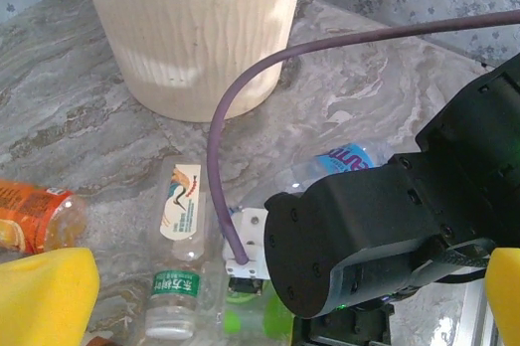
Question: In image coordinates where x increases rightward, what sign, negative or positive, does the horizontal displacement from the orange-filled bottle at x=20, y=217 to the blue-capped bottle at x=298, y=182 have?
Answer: Positive.

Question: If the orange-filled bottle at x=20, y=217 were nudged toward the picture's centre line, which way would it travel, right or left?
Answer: Right.

